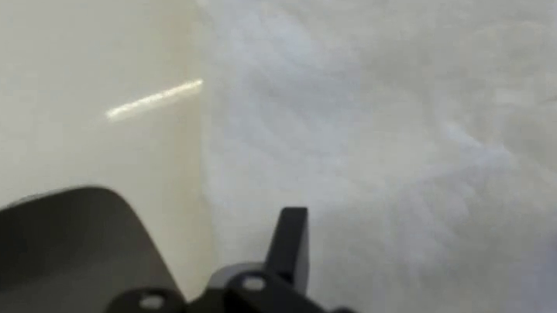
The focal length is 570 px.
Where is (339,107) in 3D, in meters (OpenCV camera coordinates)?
(0.019, -0.015, 0.172)

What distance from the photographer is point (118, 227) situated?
0.203 metres

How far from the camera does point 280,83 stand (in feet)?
0.567

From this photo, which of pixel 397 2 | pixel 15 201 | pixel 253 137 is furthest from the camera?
pixel 15 201

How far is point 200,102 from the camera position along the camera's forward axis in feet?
0.591

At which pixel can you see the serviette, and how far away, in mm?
(440, 93), 165 mm

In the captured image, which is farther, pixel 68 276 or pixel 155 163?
pixel 68 276

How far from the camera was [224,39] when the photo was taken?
0.561ft

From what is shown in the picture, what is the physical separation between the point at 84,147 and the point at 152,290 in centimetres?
9.3

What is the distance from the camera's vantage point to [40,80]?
0.610 ft

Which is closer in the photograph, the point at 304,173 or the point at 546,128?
the point at 546,128

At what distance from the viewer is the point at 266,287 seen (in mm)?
114

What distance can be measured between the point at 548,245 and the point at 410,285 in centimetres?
4.8

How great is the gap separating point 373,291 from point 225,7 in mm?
106

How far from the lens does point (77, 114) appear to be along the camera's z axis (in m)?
0.189

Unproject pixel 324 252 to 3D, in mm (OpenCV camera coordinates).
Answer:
(16, 33, 193)

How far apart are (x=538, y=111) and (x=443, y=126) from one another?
0.093 ft

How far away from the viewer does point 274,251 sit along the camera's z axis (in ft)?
0.429
